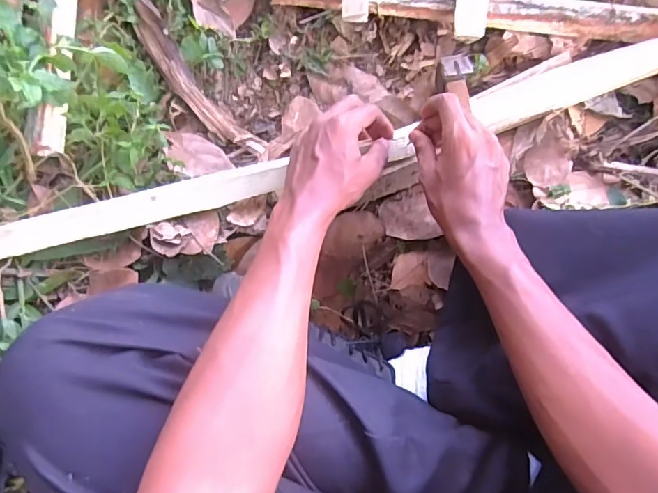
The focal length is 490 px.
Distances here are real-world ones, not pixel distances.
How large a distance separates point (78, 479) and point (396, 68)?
1.616ft

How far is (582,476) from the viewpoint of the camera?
32.1 cm

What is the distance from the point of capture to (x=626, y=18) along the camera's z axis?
20.43 inches

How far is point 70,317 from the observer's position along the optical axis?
1.127ft

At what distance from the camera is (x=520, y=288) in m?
0.370

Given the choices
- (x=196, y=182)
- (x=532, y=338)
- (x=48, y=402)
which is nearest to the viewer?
(x=48, y=402)

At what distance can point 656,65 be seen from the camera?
504mm

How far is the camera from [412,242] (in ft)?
1.738

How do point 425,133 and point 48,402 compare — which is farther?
point 425,133

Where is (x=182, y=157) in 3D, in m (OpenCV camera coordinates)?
(-0.163, -0.100, 0.548)

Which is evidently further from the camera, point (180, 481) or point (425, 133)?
point (425, 133)

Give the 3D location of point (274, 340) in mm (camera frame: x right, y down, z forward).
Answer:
(-37, 65, 338)

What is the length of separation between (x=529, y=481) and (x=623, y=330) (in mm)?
158

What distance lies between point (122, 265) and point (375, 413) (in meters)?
0.300

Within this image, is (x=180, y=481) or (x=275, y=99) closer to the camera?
(x=180, y=481)

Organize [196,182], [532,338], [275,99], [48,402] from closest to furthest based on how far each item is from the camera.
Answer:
[48,402], [532,338], [196,182], [275,99]

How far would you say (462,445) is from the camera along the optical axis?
1.341 ft

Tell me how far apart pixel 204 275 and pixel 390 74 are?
0.312 metres

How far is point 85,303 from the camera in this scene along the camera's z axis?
0.360 m

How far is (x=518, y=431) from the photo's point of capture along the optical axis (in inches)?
16.76

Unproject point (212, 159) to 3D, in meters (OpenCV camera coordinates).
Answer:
(-0.129, -0.098, 0.551)

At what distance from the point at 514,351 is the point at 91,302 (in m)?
0.316

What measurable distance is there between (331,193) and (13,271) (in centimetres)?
33.0
